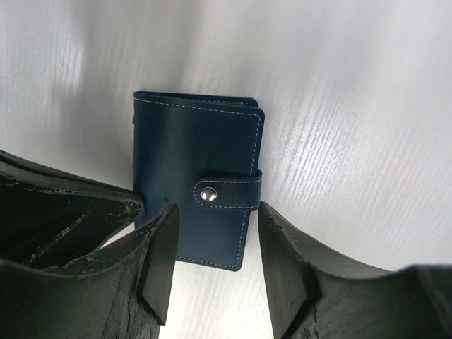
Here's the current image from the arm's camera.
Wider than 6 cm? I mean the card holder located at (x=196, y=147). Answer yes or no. Yes
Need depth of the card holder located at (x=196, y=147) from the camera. 16.1 cm from the camera.
